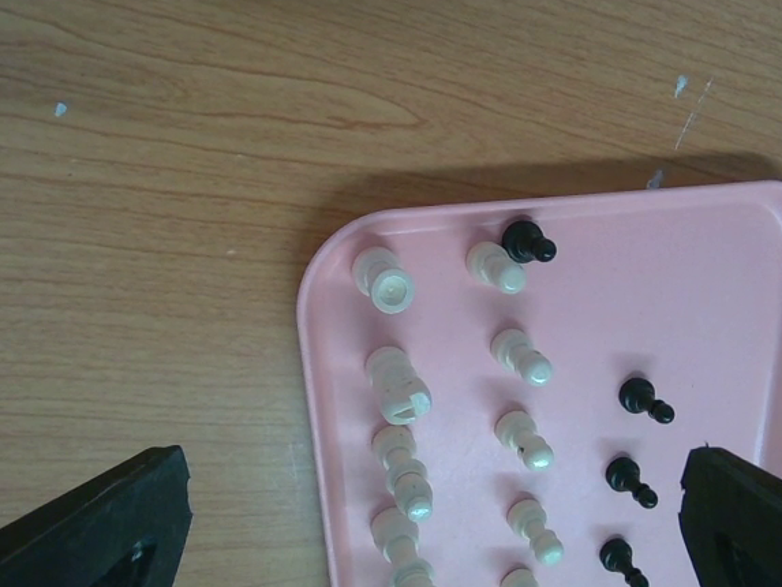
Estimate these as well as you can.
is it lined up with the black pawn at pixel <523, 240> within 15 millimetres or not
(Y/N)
N.
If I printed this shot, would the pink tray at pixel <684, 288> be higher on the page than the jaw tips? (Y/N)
Y.
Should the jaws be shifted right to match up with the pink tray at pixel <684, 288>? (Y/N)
Y.
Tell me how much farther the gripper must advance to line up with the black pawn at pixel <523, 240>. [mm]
108
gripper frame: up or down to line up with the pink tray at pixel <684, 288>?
down
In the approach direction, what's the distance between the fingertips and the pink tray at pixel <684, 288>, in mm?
134
